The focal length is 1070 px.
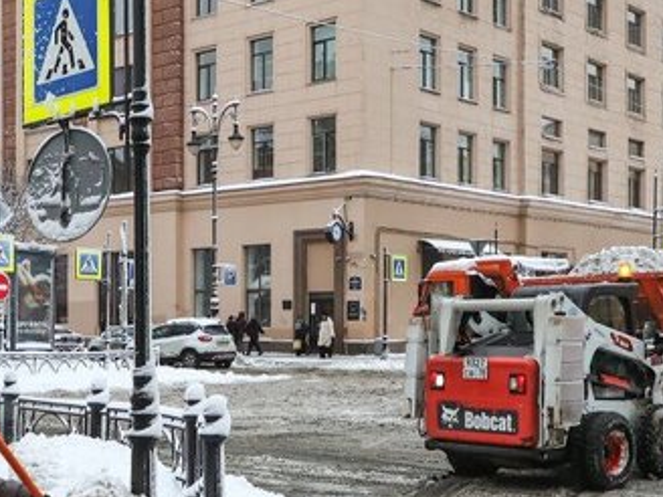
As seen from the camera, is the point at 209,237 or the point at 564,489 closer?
the point at 564,489

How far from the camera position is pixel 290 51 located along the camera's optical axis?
37.9m

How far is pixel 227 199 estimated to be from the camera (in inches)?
1534

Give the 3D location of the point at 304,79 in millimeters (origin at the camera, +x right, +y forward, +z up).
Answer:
(-995, 37400, 5712)

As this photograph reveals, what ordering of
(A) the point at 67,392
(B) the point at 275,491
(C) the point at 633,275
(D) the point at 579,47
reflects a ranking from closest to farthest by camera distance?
1. (B) the point at 275,491
2. (C) the point at 633,275
3. (A) the point at 67,392
4. (D) the point at 579,47

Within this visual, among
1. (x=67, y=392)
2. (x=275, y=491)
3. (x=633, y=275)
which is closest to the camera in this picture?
(x=275, y=491)

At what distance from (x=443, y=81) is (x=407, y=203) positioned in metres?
4.97

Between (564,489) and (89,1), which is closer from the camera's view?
(89,1)

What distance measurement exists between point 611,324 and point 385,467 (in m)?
3.41

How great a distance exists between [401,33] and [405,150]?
3898 mm

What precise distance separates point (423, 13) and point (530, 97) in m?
6.79

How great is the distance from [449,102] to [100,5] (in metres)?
32.9

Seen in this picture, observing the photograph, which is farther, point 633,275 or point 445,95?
point 445,95

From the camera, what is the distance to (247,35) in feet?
128

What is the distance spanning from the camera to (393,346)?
124 feet

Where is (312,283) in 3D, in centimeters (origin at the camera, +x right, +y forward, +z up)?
(-70, 3722, -124)

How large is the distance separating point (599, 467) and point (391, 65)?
27.2 m

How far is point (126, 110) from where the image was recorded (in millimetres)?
7636

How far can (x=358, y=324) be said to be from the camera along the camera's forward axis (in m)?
36.5

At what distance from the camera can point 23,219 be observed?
128 feet

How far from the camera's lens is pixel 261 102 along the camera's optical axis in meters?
38.7

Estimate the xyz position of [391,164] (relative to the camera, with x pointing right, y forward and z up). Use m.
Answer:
(1.94, 36.82, 2.77)

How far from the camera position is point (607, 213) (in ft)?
154
